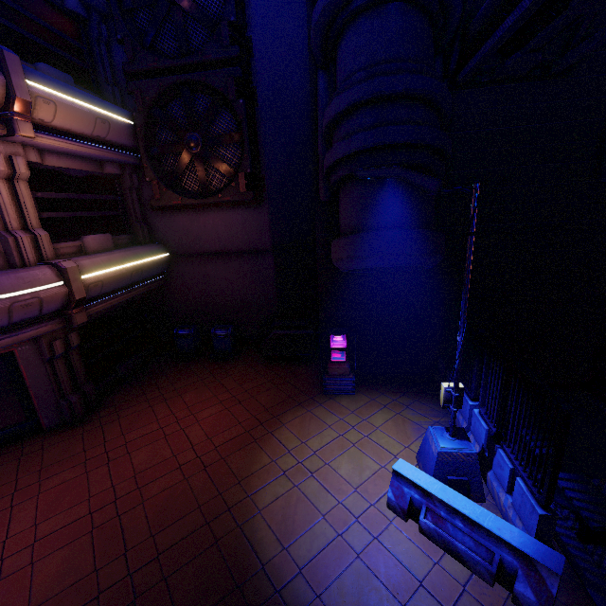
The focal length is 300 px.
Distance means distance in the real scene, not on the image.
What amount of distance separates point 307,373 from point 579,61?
11.4 meters

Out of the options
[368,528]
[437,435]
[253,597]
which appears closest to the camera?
[253,597]

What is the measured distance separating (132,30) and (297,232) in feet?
27.9

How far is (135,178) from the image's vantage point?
1163 centimetres

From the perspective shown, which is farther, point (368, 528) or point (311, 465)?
point (311, 465)

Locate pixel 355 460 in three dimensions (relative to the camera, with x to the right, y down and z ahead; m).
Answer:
(1.21, 3.63, 6.98)

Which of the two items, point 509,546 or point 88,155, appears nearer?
point 509,546

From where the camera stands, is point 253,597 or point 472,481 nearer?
point 253,597

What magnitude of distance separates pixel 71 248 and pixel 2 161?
274 cm

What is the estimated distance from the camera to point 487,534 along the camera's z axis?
4.55 meters

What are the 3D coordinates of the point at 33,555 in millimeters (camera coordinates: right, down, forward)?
(-4820, 4515, 5422)

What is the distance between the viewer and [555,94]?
7.78 metres

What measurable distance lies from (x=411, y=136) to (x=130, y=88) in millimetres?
9765

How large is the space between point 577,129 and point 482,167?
7.75 feet

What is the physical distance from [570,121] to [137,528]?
13.7 metres

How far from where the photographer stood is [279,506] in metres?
6.03

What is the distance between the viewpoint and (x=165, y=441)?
7.97 meters

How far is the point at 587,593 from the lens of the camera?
14.5ft

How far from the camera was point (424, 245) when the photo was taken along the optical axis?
6.22 metres

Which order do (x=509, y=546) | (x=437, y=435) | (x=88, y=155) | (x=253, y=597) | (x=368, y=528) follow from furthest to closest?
1. (x=88, y=155)
2. (x=437, y=435)
3. (x=368, y=528)
4. (x=253, y=597)
5. (x=509, y=546)

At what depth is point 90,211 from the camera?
1018cm

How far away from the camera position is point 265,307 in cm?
1288

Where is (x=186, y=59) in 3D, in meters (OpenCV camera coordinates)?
(-3.72, -7.76, 9.65)
